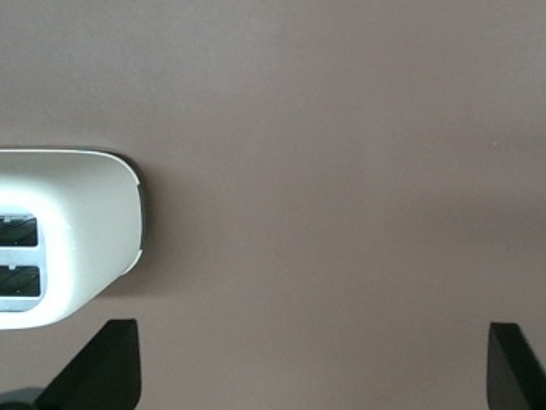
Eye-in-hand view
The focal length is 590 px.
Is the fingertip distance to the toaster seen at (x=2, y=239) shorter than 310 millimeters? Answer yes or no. no
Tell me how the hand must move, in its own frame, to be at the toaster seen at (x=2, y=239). left 288 millimeters, down 58 millimeters, forward 334 millimeters
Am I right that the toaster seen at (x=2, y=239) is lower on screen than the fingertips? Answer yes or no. no
